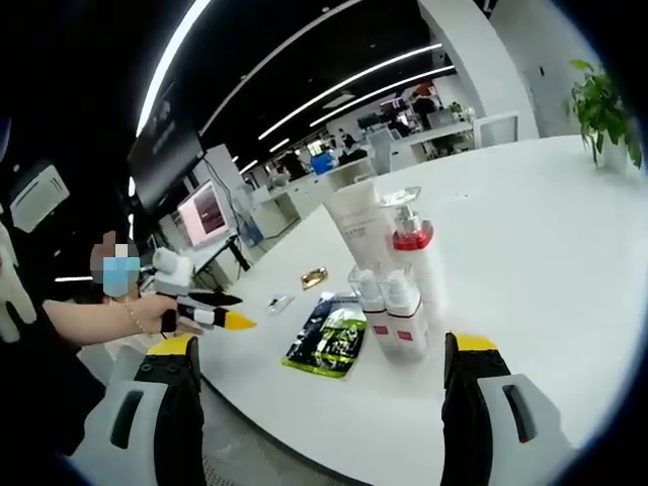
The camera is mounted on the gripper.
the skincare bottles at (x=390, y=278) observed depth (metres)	0.17
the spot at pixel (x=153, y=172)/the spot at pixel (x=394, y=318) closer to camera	spot at pixel (x=394, y=318)
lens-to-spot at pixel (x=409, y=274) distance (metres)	0.16
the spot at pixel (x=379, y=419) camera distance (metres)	0.16
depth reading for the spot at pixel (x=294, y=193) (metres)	3.13
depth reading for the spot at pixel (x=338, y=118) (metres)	5.10
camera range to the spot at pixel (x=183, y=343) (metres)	0.08
